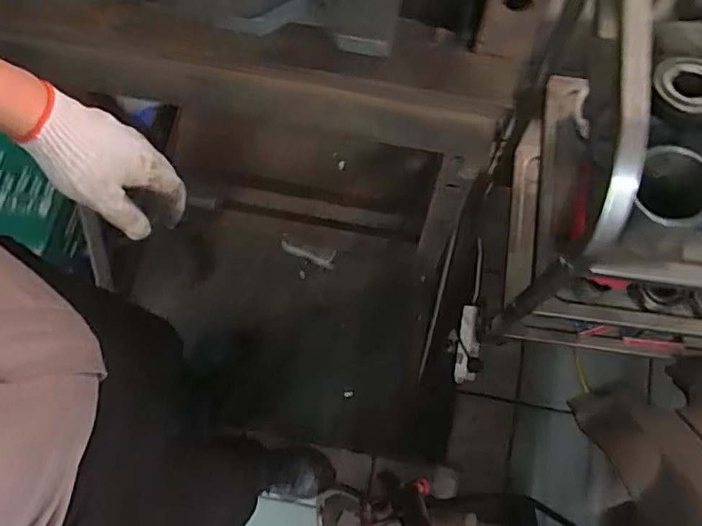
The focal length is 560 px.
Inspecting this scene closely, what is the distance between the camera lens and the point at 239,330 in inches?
54.08

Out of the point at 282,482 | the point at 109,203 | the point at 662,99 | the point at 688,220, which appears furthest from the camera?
the point at 282,482

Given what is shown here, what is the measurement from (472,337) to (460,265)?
0.172 m

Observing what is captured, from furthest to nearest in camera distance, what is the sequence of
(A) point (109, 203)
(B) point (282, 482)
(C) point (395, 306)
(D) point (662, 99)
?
(C) point (395, 306), (B) point (282, 482), (D) point (662, 99), (A) point (109, 203)

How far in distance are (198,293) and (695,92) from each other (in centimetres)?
109.9

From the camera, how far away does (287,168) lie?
1.462 metres

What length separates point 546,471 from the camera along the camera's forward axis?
132.5 centimetres

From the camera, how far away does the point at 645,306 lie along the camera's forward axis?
88.7 centimetres

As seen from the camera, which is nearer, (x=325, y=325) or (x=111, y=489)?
(x=111, y=489)

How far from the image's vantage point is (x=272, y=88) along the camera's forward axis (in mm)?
659

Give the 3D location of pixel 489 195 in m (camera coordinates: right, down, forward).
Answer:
(0.339, -0.164, 1.366)

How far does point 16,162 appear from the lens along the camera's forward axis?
1210mm

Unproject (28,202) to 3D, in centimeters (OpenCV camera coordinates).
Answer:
(-67.0, -12.6, 120.6)

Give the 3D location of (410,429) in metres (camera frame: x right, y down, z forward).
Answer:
(0.137, 0.381, 1.283)

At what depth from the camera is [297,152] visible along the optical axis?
1465 mm

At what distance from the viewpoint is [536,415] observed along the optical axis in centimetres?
134.2

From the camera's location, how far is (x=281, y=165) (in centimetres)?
146.4

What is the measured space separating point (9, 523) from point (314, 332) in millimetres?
1023

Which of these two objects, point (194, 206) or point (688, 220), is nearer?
point (688, 220)

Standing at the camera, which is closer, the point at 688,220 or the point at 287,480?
the point at 688,220

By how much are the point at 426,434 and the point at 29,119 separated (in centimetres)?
105.5

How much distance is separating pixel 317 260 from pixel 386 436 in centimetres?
44.3

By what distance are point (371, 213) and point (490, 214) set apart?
0.289m
